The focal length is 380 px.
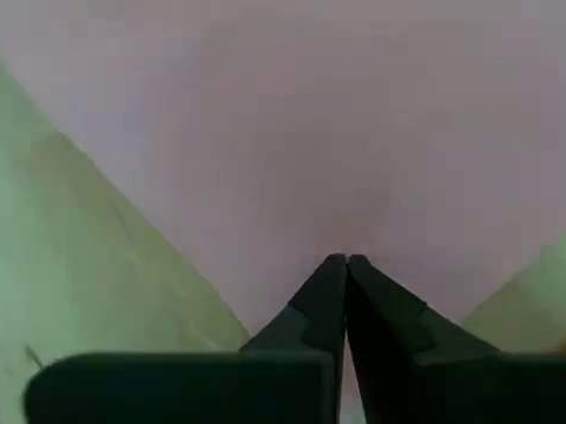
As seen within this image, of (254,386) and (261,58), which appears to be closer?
(254,386)

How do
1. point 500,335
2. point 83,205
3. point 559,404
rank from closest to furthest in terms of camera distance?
point 559,404 < point 500,335 < point 83,205

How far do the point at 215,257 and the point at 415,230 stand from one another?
2.11 inches

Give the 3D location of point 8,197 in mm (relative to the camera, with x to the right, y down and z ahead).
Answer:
(-80, -4, 118)

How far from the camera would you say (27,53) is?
120mm

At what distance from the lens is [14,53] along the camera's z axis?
4.74 inches

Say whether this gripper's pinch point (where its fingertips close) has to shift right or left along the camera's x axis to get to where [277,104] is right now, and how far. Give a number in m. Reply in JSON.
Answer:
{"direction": "left", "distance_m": 0.020}

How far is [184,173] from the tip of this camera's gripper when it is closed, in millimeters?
55

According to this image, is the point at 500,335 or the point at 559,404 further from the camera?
the point at 500,335

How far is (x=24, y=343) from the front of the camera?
114mm

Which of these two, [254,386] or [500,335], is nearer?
[254,386]

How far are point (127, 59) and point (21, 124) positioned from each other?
1.48 inches

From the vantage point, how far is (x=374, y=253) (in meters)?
0.097

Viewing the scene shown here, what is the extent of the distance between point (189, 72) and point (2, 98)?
58 mm

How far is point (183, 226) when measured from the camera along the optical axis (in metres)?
0.107

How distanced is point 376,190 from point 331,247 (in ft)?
0.062

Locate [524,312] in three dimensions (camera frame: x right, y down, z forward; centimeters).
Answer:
(6.0, 2.5, 8.9)

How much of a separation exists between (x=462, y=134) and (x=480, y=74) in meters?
0.016

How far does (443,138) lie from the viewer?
0.095m

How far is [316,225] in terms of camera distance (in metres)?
0.100

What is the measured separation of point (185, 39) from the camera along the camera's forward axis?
0.111m

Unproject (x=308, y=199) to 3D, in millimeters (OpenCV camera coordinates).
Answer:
(7, -3, 101)

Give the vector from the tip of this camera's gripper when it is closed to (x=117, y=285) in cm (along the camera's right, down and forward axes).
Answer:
(-6.5, 0.2, 0.2)

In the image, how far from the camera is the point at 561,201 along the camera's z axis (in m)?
0.089

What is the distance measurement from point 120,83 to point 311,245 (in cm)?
7.2

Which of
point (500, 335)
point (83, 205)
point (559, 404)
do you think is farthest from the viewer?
point (83, 205)
